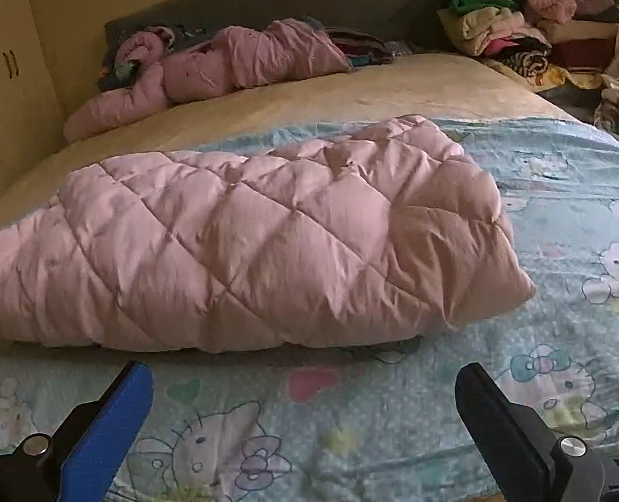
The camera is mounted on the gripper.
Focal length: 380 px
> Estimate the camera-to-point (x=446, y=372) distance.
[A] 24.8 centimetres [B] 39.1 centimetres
A
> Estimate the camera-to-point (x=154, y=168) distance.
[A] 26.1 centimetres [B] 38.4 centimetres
B
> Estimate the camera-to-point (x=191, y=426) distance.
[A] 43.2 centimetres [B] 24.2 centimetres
B
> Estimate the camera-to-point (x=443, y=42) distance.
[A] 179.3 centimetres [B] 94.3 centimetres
A
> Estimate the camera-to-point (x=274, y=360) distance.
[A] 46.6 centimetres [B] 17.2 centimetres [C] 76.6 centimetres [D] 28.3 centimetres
D
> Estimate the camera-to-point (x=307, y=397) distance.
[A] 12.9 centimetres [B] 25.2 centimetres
B
